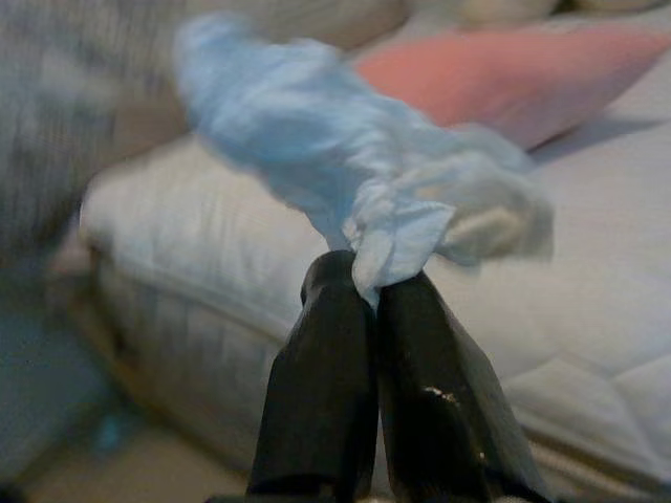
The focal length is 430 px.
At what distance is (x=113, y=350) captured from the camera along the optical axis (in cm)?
86.7

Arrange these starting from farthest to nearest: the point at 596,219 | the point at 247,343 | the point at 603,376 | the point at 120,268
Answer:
the point at 120,268
the point at 247,343
the point at 596,219
the point at 603,376

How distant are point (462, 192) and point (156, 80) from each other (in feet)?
2.70

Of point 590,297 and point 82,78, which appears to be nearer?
point 590,297

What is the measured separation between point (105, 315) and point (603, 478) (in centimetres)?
79.8

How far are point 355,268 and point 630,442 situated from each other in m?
0.33

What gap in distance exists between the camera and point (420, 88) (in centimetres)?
44.4

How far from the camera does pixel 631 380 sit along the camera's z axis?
12.22 inches

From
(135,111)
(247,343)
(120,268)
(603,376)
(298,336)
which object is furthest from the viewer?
(135,111)

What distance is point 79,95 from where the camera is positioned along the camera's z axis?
0.68 meters

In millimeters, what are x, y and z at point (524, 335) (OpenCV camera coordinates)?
(155, 74, 350)

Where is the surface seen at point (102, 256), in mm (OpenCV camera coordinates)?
(-358, 15, 649)

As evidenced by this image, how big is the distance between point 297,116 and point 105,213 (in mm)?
655

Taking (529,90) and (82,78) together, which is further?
(82,78)

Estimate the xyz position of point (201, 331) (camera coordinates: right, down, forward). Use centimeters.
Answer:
(-18.1, 11.5, 57.3)

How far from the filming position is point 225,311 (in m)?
0.52

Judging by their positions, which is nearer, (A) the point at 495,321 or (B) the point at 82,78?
(A) the point at 495,321

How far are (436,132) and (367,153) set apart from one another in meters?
0.03

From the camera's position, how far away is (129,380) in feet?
3.03

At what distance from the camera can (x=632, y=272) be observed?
0.36 m

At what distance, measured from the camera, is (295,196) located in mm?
118

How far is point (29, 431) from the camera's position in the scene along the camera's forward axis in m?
0.88

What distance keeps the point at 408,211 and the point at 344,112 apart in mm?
40
